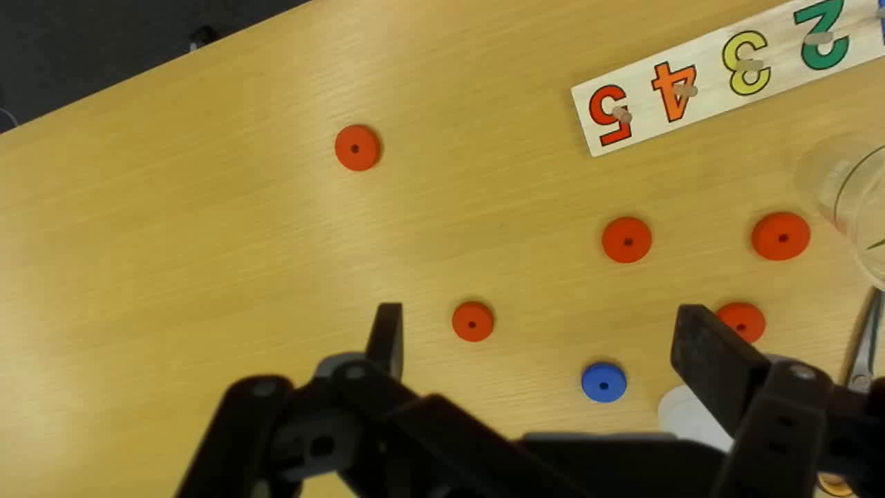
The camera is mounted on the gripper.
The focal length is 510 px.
If someone meant to list the blue disc @ x=603, y=379 and the orange disc @ x=782, y=232 from left to right but mistakenly went right to left, which would they name first, the blue disc @ x=603, y=379 or the orange disc @ x=782, y=232? The orange disc.
If a robot wrongly reported which side of the orange disc @ x=782, y=232 the blue disc @ x=603, y=379 is on, what did it report, left or right? Right.
Tearing strips off a print of this image starting at its top, which of the blue disc @ x=603, y=379 or the orange disc @ x=782, y=232 is torn away first? The orange disc.
With 12 o'clock as straight ahead, which is closer to the direction of the number board @ x=763, y=40 for a viewer at the camera looking where it looks: 9 o'clock or 3 o'clock? 3 o'clock.
In a 1x2 grid whose cells are indexed by increasing x, which cell contains the number board @ x=763, y=40, column 1 or column 0? Column 1.
